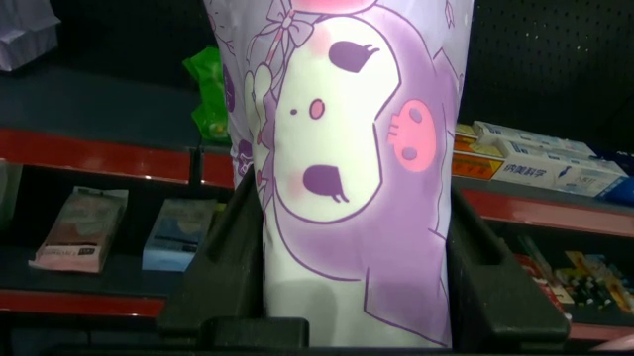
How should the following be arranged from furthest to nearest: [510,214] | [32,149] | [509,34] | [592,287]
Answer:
[592,287] > [509,34] > [510,214] > [32,149]

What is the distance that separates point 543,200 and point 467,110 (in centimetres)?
30.9

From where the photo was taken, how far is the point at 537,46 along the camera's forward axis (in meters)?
0.660

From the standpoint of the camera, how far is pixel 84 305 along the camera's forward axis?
664mm

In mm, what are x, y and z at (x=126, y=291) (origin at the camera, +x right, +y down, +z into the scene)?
(-385, 232, 673)

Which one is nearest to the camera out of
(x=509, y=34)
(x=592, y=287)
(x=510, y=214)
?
(x=510, y=214)

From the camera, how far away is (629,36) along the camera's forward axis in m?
0.658

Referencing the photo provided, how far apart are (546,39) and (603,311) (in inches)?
30.22

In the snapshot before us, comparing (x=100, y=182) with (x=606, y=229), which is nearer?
(x=606, y=229)

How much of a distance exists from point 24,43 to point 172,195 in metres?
0.462

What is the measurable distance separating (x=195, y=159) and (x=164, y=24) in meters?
0.335

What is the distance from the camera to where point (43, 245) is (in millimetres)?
667

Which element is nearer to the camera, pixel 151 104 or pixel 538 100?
pixel 151 104

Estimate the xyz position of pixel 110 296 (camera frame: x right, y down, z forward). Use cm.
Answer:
(-41.2, 23.9, 66.4)

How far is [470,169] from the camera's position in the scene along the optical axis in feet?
1.552

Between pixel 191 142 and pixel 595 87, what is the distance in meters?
0.873

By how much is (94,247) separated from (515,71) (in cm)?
97.0

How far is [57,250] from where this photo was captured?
26.21 inches

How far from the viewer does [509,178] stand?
491 millimetres

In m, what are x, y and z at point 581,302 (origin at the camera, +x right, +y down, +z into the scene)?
(0.750, 0.342, 0.900)

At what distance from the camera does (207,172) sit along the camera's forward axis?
404 millimetres

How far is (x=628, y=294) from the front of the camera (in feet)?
3.132

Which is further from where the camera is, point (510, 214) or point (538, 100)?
point (538, 100)
